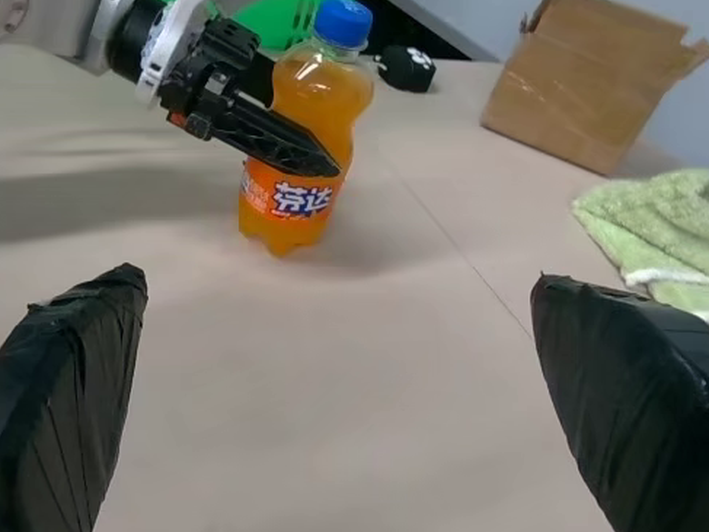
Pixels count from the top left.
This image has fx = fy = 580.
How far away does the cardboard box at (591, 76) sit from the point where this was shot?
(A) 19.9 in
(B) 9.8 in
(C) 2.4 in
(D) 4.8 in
A
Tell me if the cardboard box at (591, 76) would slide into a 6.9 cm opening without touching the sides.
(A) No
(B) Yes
A
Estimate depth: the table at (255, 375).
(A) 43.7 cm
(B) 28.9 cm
B
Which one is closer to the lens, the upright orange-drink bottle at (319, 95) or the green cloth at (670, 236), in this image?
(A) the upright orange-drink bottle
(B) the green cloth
A
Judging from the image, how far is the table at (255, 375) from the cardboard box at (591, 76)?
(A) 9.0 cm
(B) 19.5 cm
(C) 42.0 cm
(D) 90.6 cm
C
